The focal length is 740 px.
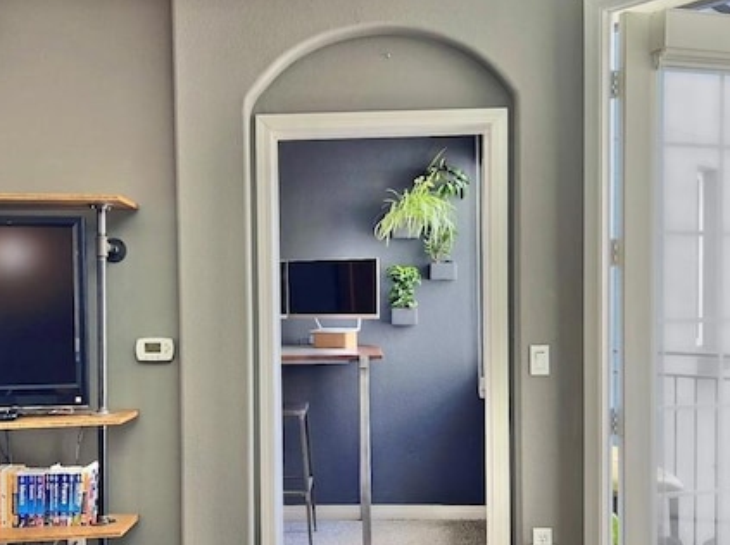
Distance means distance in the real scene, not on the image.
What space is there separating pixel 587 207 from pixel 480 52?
0.72 meters

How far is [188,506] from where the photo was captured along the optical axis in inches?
111

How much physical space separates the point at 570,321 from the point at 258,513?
4.73ft

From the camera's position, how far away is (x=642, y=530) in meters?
2.71

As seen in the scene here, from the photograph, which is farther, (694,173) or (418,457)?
(418,457)

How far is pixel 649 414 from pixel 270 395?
145 centimetres

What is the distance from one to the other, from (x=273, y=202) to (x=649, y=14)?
156cm

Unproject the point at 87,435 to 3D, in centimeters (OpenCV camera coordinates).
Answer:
(-113, 66, 292)

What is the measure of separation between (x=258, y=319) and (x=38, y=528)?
112 centimetres

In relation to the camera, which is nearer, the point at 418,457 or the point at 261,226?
the point at 261,226

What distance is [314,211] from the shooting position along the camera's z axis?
4.78 m

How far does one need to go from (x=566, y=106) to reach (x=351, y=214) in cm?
211

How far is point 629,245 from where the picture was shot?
2766mm

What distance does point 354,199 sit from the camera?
15.7ft

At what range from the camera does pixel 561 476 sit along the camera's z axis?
2.82m

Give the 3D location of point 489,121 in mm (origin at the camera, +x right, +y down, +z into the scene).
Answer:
(481, -584, 2931)

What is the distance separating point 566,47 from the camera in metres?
2.88

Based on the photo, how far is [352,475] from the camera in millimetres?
4705

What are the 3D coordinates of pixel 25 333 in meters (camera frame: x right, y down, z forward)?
(-1.27, 0.23, 2.69)

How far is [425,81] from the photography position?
117 inches

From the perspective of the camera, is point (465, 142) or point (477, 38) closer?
point (477, 38)
